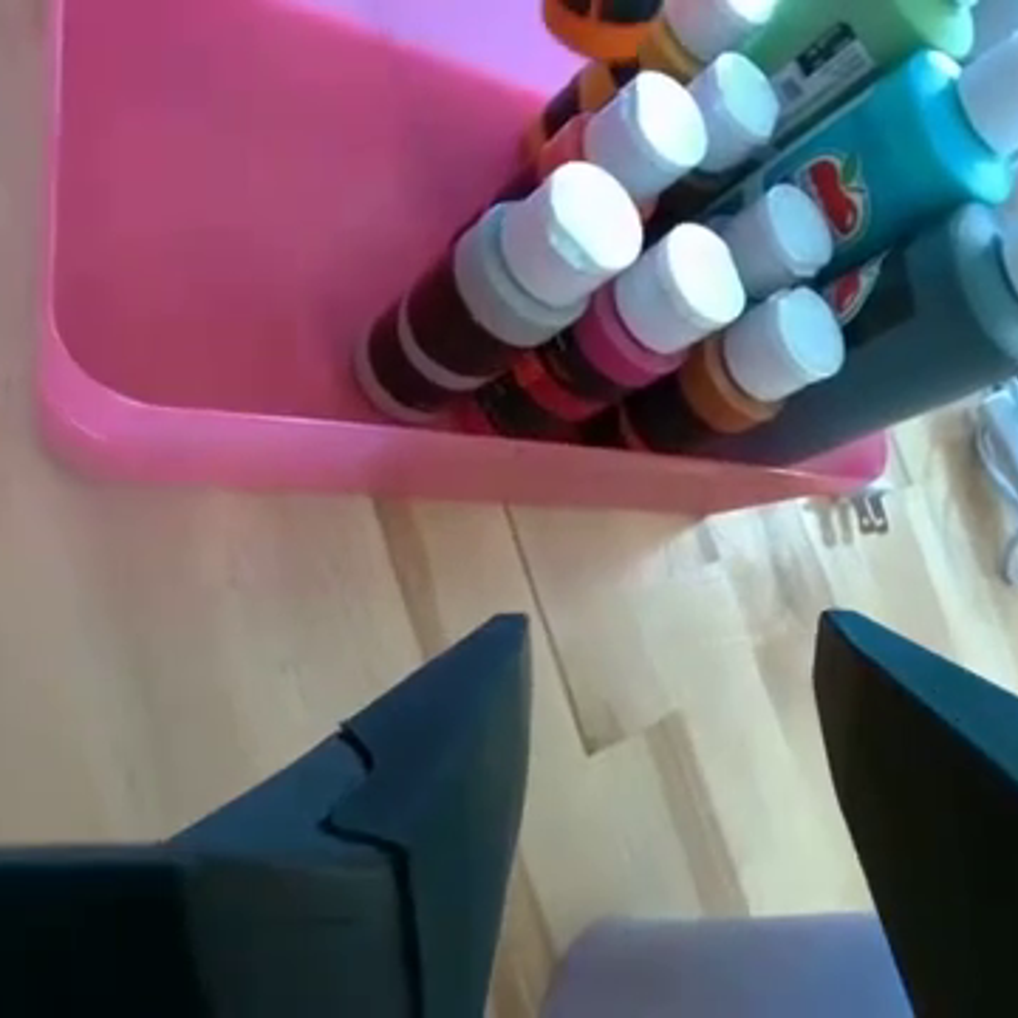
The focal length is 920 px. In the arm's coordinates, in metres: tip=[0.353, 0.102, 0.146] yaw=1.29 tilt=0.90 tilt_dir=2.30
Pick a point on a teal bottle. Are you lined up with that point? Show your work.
Teal bottle: pixel (900, 159)
Where the gripper would land, going straight down: (299, 766)
Gap right in the image ~ 0.111 m
Gap up in the image ~ 0.160 m
Image right, in the arm's axes = (cos(yaw), sin(yaw)) = (cos(1.29), sin(1.29)) = (0.277, 0.961)
Image up, in the arm's axes = (-sin(yaw), cos(yaw)) = (-0.961, 0.277)
Move = gap right * image right + gap up * image up = 0.111 * (0.277, 0.961) + 0.160 * (-0.961, 0.277) = (-0.123, 0.151) m
New position = tip + move = (0.353, 0.102) + (-0.123, 0.151) = (0.230, 0.253) m
Length of the move = sqrt((-0.123)**2 + 0.151**2) = 0.195 m
Lined up (within 0.02 m)? 0.195 >= 0.02, so no
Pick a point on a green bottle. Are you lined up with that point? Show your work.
Green bottle: pixel (798, 55)
Where the gripper would land, going straight down: (299, 766)
Gap right in the image ~ 0.099 m
Gap up in the image ~ 0.211 m
Image right, in the arm's axes = (cos(yaw), sin(yaw)) = (cos(1.29), sin(1.29)) = (0.277, 0.961)
Image up, in the arm's axes = (-sin(yaw), cos(yaw)) = (-0.961, 0.277)
Move = gap right * image right + gap up * image up = 0.099 * (0.277, 0.961) + 0.211 * (-0.961, 0.277) = (-0.175, 0.154) m
New position = tip + move = (0.353, 0.102) + (-0.175, 0.154) = (0.178, 0.256) m
Length of the move = sqrt((-0.175)**2 + 0.154**2) = 0.233 m
Lined up (within 0.02 m)? 0.233 >= 0.02, so no
